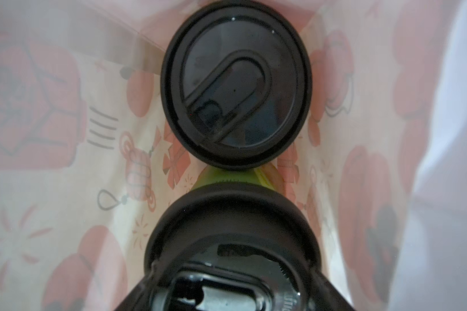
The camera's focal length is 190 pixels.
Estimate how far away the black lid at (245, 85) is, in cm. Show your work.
Physical size: about 7.2 cm
Endpoints: (161, 85), (311, 85)
Apparent size = 311 - 161 = 150 px
Distance from the camera = focal length * physical size / apparent size = 190 * 7.2 / 150 = 9.1 cm
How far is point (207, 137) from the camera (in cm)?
9.7
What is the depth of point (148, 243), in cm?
8.0
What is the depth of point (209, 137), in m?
0.097
